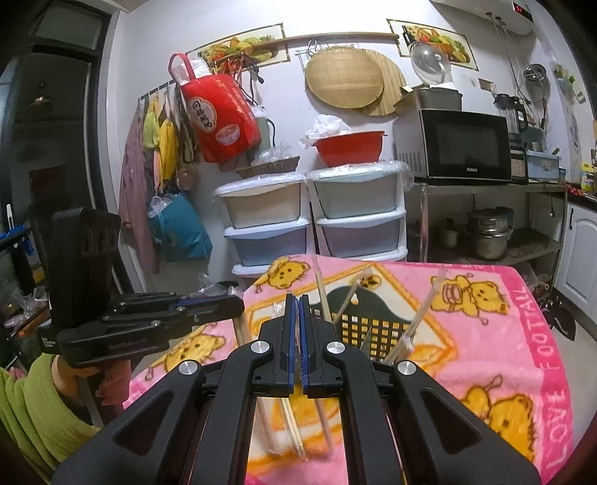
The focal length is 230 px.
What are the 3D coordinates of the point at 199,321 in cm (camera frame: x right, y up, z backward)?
(-6.9, -5.4, -14.6)

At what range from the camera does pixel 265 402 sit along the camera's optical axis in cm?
29.4

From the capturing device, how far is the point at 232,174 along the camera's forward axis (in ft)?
3.538

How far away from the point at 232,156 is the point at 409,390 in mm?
1018

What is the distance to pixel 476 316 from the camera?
353mm

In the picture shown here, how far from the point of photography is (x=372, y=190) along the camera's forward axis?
2.427ft

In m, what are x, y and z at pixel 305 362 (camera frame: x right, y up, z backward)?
(0.003, -0.044, -0.078)

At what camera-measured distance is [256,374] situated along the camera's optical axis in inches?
2.75

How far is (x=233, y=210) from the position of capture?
863mm

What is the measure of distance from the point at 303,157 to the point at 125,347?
105.3cm

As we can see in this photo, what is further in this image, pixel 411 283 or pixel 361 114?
pixel 361 114

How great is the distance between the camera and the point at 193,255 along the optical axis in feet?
3.654

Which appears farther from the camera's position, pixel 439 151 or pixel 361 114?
pixel 361 114

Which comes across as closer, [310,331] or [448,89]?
[310,331]

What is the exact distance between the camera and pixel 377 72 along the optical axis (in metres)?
0.837

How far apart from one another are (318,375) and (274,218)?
802 millimetres

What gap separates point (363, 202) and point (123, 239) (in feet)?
4.559

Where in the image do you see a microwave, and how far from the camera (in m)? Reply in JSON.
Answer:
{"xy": [466, 146], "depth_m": 0.600}
